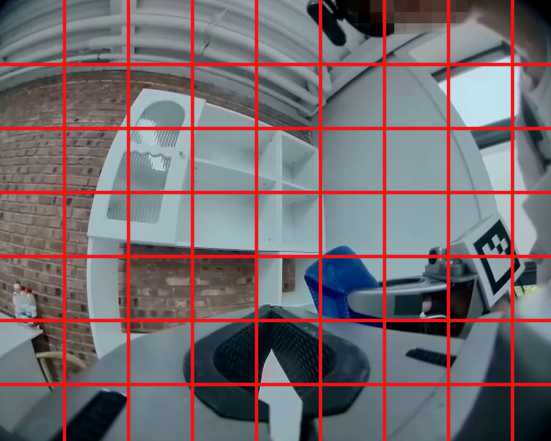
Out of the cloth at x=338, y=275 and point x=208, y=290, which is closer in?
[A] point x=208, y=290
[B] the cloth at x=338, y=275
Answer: B
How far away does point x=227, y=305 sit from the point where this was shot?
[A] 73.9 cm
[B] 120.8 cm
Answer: A
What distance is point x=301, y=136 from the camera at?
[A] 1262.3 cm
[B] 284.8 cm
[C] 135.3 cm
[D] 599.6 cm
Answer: C
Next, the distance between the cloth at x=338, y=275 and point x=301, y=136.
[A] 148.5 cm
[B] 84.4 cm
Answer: A
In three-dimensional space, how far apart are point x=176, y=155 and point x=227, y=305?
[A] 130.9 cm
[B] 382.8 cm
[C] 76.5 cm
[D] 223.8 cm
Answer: C
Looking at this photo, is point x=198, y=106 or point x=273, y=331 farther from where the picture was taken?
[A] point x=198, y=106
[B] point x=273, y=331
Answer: A
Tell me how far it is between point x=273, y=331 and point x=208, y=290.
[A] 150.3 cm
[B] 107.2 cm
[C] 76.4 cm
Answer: C
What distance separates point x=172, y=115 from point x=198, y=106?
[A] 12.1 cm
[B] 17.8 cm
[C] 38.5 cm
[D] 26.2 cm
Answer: A
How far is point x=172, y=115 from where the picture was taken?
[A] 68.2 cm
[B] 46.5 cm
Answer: B
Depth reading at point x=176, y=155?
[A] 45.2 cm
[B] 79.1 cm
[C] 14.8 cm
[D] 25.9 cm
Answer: A
